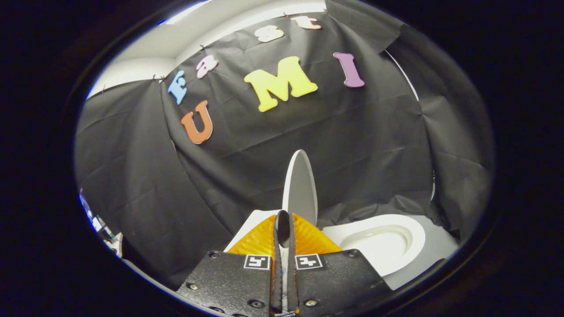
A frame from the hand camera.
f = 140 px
(1) Give me the range from the camera to the booth wall at 352,145. Report lengths in cm. Answer in JSON.
Solution: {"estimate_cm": 87.4}
(2) Along the viewing direction, how far away is the surface at 275,123? Report lengths in cm. Answer in JSON.
Solution: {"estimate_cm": 89.2}
(3) What's the distance to the surface at 339,140 from the camera position? Report lengths in cm. Answer in JSON.
Solution: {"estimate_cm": 87.6}
(4) Relative to the camera, is the surface at 365,132 nearer than the surface at 198,121? Answer in JSON.
Solution: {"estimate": true}
